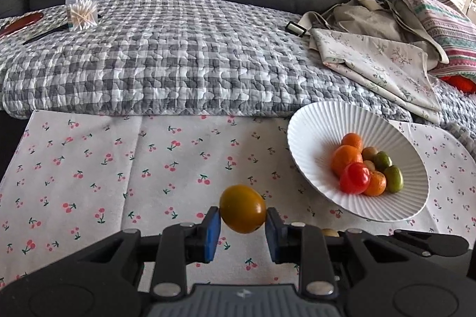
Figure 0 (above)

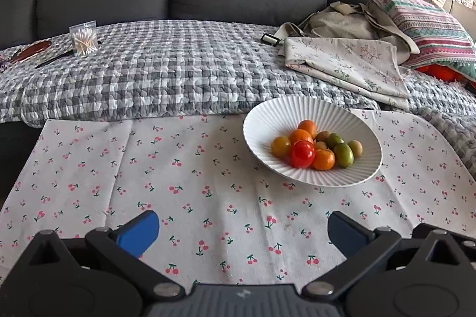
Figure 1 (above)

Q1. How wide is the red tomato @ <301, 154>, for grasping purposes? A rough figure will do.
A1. around 34 mm

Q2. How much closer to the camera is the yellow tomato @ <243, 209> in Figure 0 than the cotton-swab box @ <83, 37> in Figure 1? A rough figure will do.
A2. 362 mm

